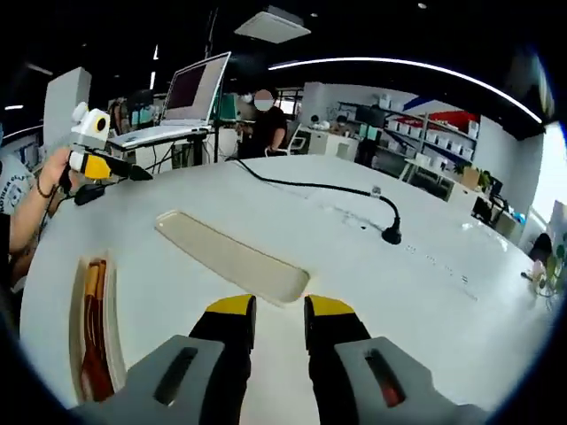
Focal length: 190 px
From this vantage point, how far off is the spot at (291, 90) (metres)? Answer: 5.078
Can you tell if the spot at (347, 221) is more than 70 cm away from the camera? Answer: no
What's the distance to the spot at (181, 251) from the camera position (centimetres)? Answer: 20.5
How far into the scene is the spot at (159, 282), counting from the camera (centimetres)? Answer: 15.6
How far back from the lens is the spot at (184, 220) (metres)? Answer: 0.264
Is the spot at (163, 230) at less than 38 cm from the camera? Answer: yes
